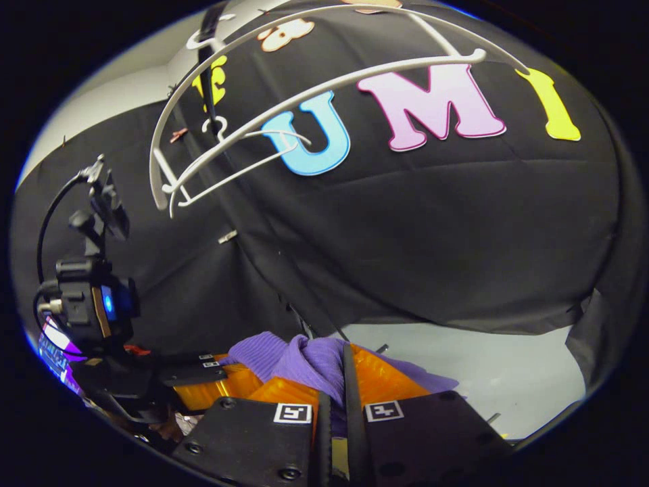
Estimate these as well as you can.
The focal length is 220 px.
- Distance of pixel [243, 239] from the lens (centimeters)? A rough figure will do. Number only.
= 102
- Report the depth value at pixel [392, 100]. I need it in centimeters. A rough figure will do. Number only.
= 44
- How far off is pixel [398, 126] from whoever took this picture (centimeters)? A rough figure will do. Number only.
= 48
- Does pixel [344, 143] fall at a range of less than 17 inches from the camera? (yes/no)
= no
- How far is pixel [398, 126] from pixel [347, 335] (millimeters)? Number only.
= 1196
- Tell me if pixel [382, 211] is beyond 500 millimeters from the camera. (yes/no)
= yes
